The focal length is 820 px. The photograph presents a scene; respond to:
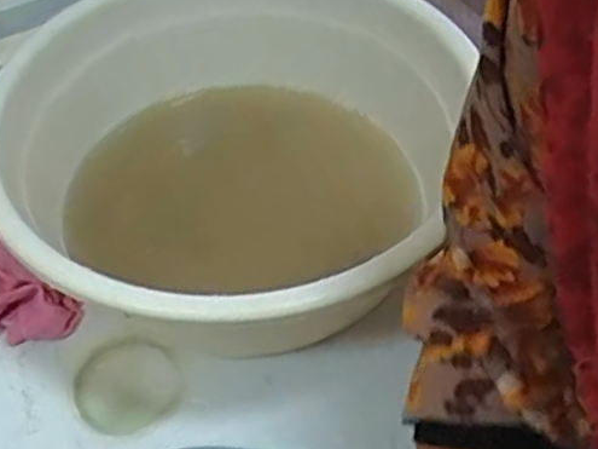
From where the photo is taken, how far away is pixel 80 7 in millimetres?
618

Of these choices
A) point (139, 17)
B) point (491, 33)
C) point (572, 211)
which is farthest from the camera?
point (139, 17)

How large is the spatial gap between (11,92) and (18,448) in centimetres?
25.0

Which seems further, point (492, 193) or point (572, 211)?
point (492, 193)

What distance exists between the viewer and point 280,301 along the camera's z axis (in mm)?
448

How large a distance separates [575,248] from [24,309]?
1.318 feet

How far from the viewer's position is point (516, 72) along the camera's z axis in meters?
0.325

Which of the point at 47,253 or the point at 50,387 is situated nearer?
the point at 47,253

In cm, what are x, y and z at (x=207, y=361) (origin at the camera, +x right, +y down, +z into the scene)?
(-6.3, 9.4, 55.6)

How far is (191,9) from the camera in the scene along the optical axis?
0.664 meters

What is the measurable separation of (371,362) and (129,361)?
0.165 metres

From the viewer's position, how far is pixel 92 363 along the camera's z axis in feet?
1.814

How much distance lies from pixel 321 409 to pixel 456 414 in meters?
0.177

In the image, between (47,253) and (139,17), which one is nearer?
(47,253)

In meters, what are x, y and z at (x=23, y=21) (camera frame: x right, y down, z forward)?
(-0.263, -0.194, 0.767)

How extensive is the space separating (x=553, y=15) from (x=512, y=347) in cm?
15.8

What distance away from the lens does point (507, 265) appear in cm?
36.4

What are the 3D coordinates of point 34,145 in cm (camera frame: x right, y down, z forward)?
(-20.3, -6.0, 61.5)

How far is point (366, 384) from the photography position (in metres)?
0.536

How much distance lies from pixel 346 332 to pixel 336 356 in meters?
0.018

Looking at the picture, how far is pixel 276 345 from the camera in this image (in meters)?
0.558

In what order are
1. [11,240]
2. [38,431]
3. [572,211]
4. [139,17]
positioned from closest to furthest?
[572,211]
[11,240]
[38,431]
[139,17]

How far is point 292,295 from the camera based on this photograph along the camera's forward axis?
17.68 inches
